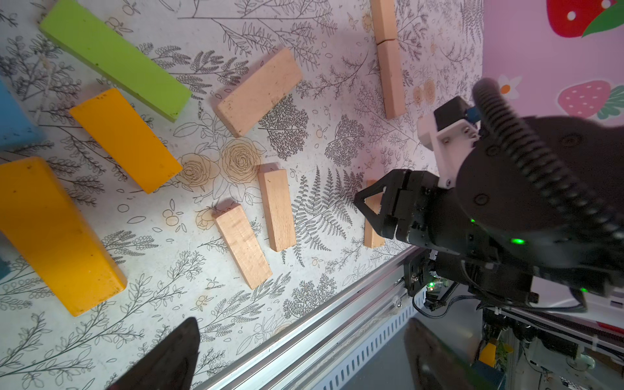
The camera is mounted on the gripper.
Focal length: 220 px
Input: How far forward until the jaws are level with the green block at column 70, row 25 in m?
Output: 0.095
Input: Compute the left/right, up/down and forward/back components of the move to the yellow painted bar at column 107, row 115, in the hand frame. (Unit: m) Positive means right and up and forward.
Output: [-0.124, +0.072, +0.084]
Input: how much do we shift the wrist sideways to center the fingers on the green block at column 70, row 25
(Unit: m) Positive means right.
Output: -0.136
Input: how far away is the skewed tan block at column 232, row 222 from the camera in this shot
(Unit: m)
Output: 0.189
Input: gripper to the skewed tan block at column 232, row 222: go left or go right?
Output: left
